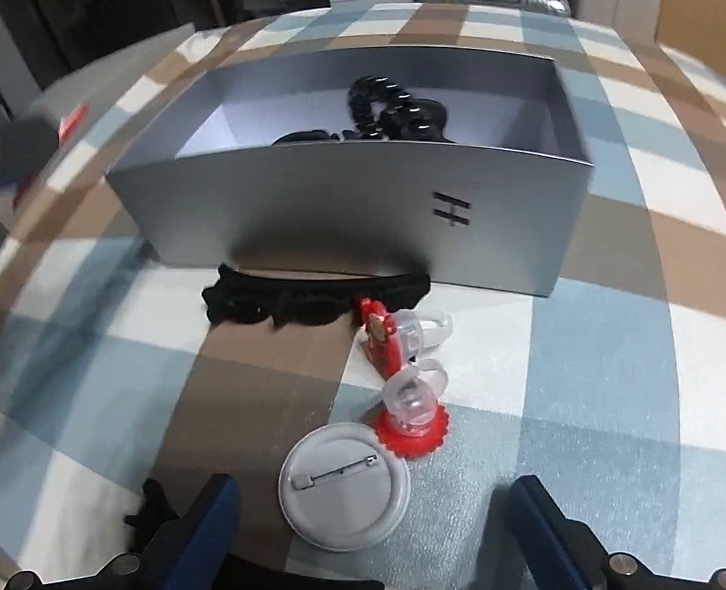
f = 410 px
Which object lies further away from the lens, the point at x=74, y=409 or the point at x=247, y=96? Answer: point at x=247, y=96
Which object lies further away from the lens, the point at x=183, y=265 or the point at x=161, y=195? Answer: point at x=183, y=265
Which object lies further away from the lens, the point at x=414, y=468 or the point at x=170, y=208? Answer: point at x=170, y=208
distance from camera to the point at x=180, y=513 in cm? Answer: 11.9
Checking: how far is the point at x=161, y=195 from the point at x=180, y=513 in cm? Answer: 12.3
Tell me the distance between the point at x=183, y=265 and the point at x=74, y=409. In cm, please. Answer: 8.9
